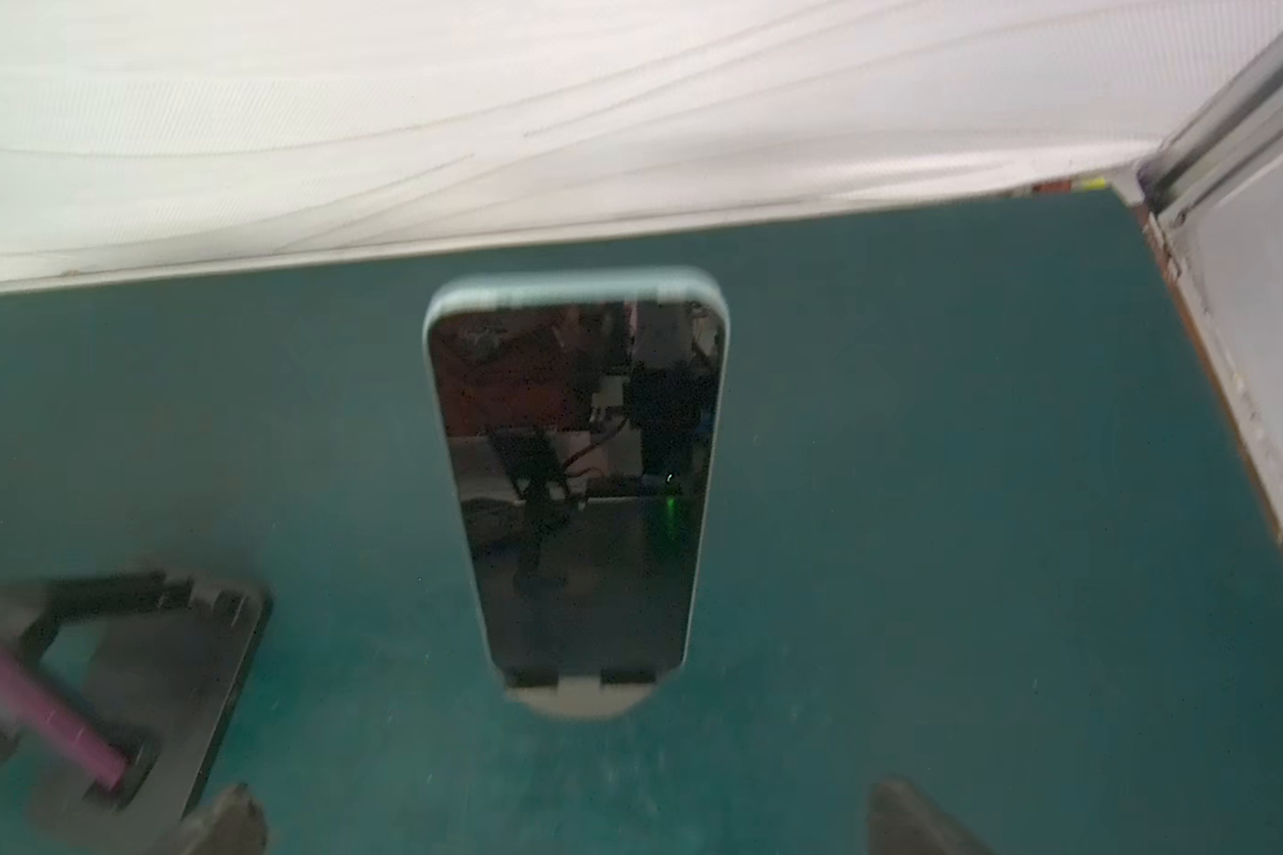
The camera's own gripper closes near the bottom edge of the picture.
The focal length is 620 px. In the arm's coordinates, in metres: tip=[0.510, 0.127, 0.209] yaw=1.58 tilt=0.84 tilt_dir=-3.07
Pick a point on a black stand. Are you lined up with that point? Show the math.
Black stand: pixel (171, 695)
Spot straight below the gripper: (582, 755)
Error right in the image ≈ -0.190 m
Error up in the image ≈ 0.024 m
Image right, in the arm's axes = (cos(yaw), sin(yaw)) = (cos(1.58), sin(1.58)) = (-0.009, 1.000)
Image up, in the arm's axes = (-sin(yaw), cos(yaw)) = (-1.000, -0.009)
Move = error right × image right + error up × image up = -0.190 × (-0.009, 1.000) + 0.024 × (-1.000, -0.009) = (-0.022, -0.190) m
Goal = tip + move = (0.510, 0.127) + (-0.022, -0.190) = (0.488, -0.063) m
Length of the move = √((-0.022)² + (-0.190)²) = 0.191 m
Lined up (within 0.02 m)? 0.191 ≥ 0.02, so no
